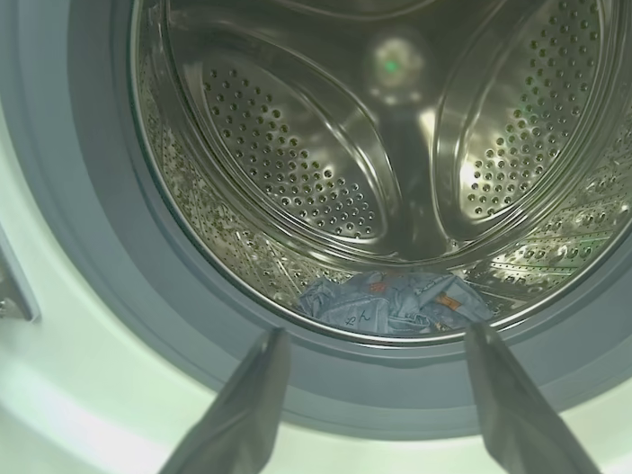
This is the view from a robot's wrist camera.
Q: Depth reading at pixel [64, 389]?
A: 0.249 m
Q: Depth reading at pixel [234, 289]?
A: 0.281 m
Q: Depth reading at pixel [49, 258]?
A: 0.210 m
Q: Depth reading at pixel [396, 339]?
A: 0.296 m
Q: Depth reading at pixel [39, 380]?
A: 0.245 m
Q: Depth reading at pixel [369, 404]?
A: 0.249 m
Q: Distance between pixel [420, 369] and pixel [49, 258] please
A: 0.206 m
